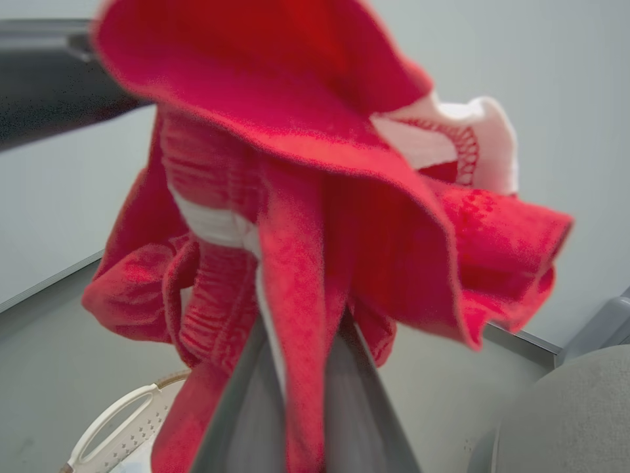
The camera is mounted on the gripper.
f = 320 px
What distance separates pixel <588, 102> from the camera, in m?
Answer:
The distance from the camera to pixel <588, 102> is 0.549 metres.
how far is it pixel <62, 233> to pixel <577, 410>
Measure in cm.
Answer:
The 3D distance between pixel <62, 233> and pixel <577, 410> comes to 97.3 centimetres.
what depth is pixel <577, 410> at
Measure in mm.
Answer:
Pixel <577, 410> sits 352 millimetres from the camera.
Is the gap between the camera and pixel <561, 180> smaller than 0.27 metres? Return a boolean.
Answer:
false
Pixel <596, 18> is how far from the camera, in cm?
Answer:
Looking through the camera, pixel <596, 18> is about 50.0 centimetres away.
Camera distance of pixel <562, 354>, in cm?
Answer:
Pixel <562, 354> is at a depth of 76.1 centimetres.
